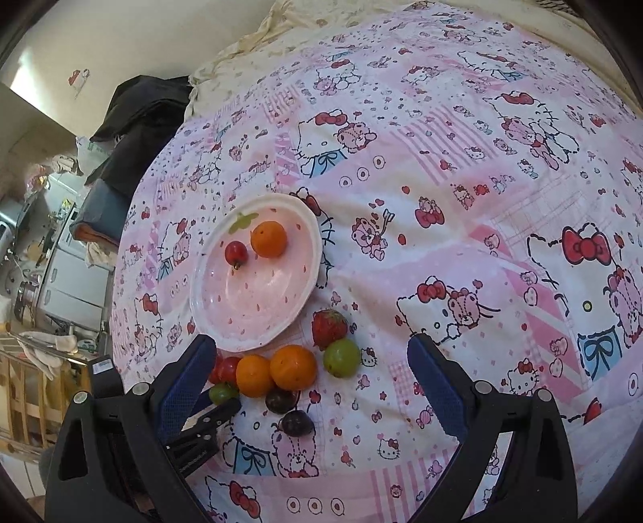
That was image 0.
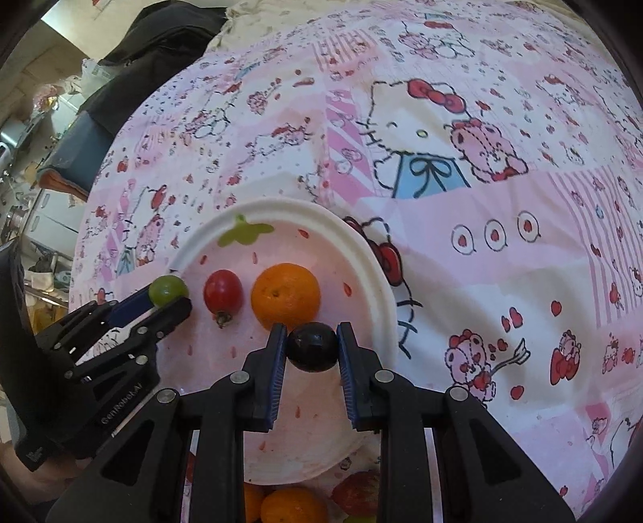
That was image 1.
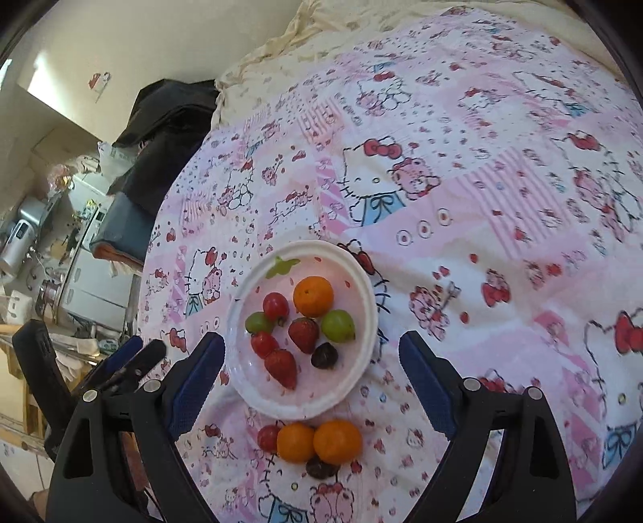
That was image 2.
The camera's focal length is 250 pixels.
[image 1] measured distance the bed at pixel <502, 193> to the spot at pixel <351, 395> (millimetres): 137
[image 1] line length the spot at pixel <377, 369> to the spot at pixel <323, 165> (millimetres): 132
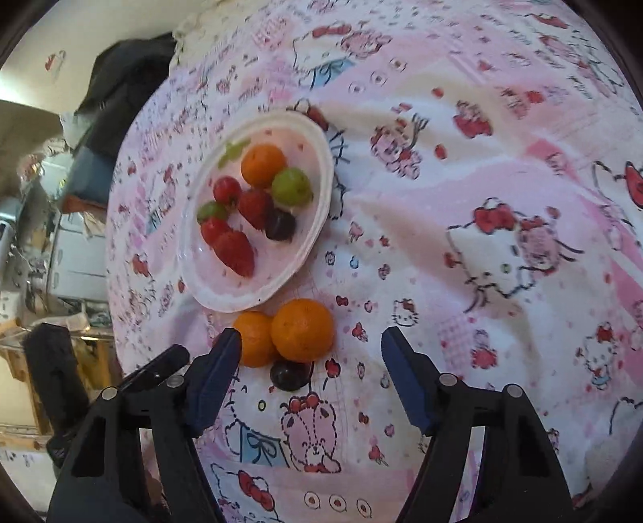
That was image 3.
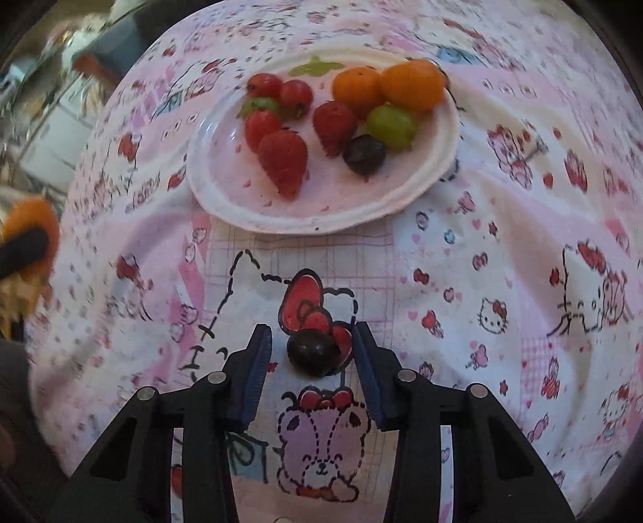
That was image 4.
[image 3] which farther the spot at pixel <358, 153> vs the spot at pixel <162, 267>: spot at pixel <162, 267>
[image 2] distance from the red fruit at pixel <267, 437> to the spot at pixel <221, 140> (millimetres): 735
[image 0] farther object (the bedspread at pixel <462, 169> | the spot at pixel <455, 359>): bedspread at pixel <462, 169>
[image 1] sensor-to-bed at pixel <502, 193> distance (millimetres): 110
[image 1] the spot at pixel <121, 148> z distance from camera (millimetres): 303
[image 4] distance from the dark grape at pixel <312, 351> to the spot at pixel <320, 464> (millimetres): 58
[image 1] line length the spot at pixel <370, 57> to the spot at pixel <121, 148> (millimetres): 415
